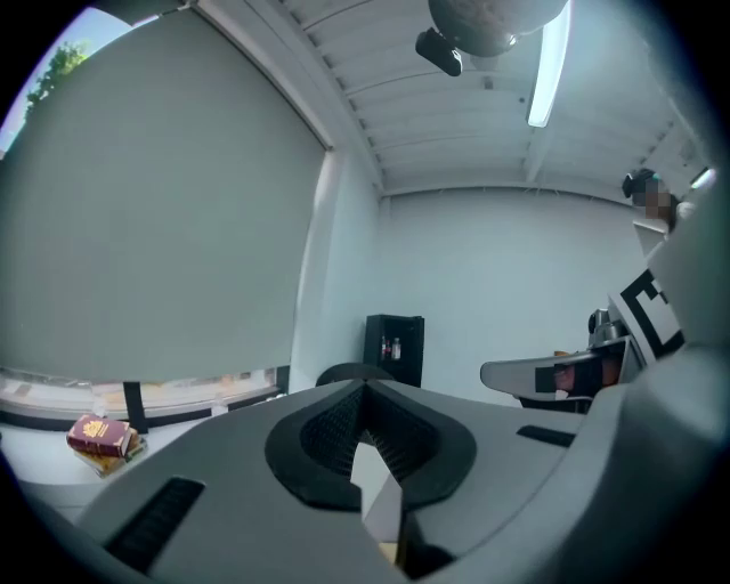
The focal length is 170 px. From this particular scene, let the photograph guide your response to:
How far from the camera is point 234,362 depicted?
0.748m

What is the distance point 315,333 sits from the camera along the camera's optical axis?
1.098 metres

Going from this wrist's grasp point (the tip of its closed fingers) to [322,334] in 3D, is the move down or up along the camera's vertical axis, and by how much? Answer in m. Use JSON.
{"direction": "down", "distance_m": 0.228}

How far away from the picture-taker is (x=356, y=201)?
5.295ft

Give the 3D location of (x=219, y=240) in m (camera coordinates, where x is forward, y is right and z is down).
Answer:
(0.694, -0.731, -0.265)

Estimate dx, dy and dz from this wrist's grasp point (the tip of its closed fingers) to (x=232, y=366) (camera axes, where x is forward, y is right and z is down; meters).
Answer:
(0.620, -0.705, 0.336)

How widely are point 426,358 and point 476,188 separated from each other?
91.50 inches

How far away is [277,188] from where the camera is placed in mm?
1003

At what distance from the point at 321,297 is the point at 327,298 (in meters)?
0.060

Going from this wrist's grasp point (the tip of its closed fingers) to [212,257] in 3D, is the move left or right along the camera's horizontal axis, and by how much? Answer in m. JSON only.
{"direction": "left", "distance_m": 0.750}

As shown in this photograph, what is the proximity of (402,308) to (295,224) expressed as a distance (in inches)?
56.52

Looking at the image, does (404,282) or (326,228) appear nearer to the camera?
(326,228)

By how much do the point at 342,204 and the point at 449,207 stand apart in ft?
4.972

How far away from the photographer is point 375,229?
2.183 m

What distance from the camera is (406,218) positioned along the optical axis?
221.0 cm

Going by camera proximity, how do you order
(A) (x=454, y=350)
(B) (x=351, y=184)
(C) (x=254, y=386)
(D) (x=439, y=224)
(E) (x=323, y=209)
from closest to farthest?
1. (C) (x=254, y=386)
2. (E) (x=323, y=209)
3. (B) (x=351, y=184)
4. (A) (x=454, y=350)
5. (D) (x=439, y=224)

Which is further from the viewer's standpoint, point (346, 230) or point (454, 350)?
point (454, 350)

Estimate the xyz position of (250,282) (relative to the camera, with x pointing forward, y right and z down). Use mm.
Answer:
(876, -654, -59)

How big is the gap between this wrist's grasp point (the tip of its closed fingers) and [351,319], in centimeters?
145.2

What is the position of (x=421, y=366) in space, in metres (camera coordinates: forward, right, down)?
(1.410, 0.496, 0.654)

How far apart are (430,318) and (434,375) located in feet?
2.102

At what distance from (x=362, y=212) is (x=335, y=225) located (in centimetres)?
61.1

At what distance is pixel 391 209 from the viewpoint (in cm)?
232.4

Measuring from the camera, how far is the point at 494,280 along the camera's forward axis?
167.4cm

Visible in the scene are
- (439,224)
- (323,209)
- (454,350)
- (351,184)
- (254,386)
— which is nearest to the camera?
(254,386)

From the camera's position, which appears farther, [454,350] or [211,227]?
[454,350]

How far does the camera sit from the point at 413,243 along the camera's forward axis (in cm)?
211.0
